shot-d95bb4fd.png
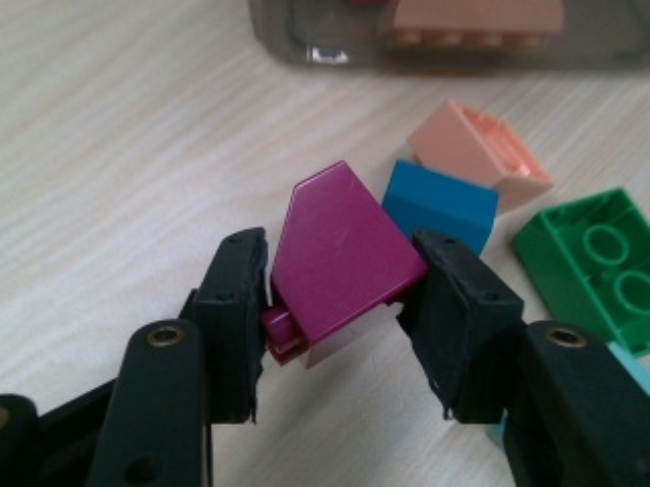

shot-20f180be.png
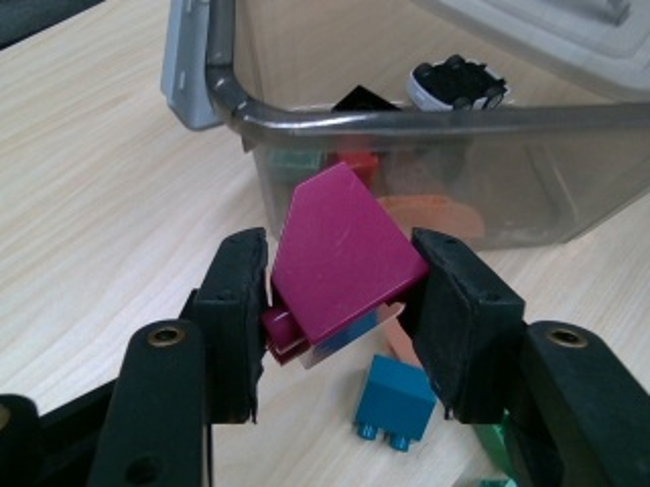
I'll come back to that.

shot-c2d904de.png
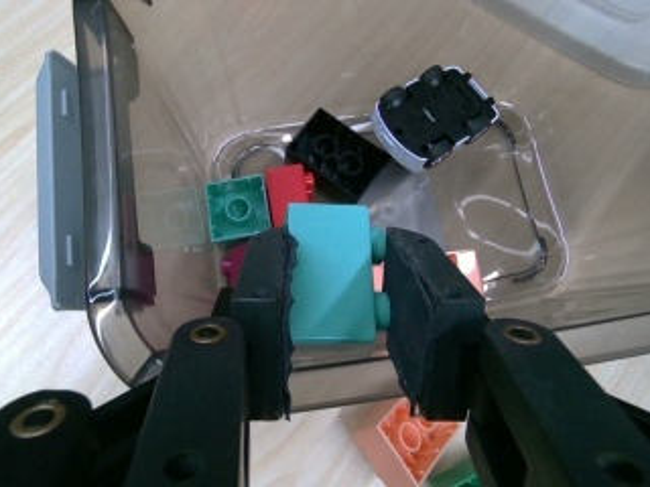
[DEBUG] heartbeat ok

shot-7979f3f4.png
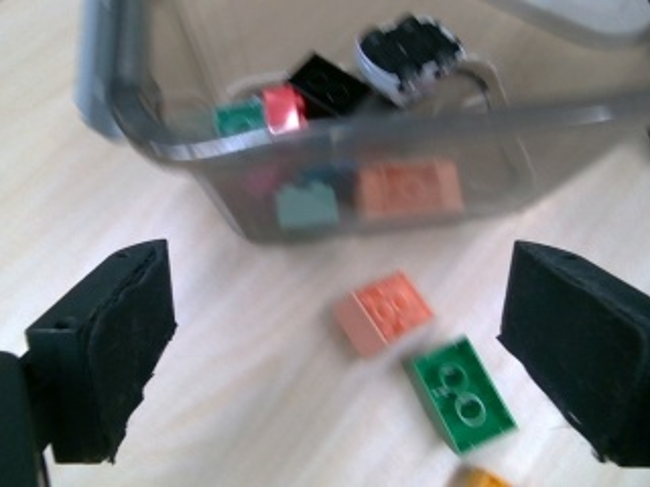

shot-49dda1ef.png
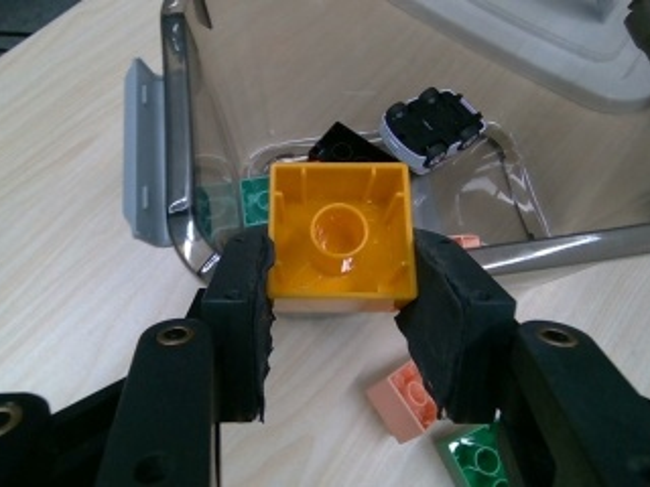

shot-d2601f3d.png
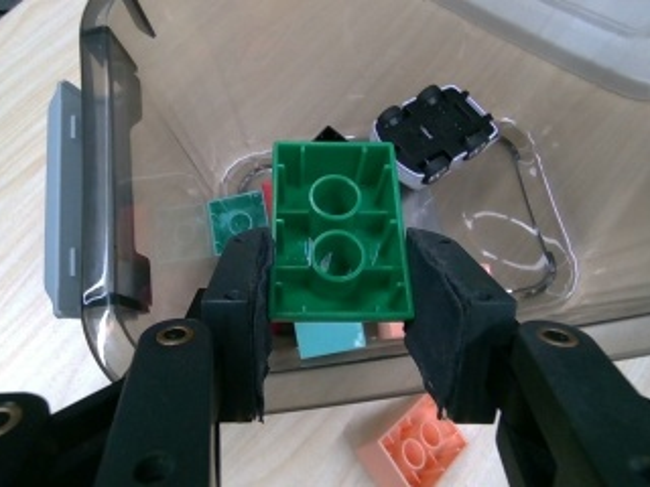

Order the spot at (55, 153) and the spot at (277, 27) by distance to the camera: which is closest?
the spot at (55, 153)
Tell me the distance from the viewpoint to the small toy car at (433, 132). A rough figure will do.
around 0.23 meters
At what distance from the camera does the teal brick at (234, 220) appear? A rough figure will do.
around 0.24 meters
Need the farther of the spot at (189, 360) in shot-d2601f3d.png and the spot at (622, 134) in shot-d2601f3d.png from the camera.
the spot at (622, 134) in shot-d2601f3d.png
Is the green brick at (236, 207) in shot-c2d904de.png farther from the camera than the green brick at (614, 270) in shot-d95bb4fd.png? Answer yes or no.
yes
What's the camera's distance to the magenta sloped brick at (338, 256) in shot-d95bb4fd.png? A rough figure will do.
around 0.09 meters
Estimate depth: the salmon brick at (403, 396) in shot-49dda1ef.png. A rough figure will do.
around 0.23 meters
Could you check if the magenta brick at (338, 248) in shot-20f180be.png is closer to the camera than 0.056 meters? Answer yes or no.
no
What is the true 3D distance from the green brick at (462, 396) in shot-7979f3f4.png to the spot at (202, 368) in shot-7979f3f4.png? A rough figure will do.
around 0.14 meters
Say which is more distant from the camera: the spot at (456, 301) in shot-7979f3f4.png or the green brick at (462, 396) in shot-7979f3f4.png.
the spot at (456, 301) in shot-7979f3f4.png
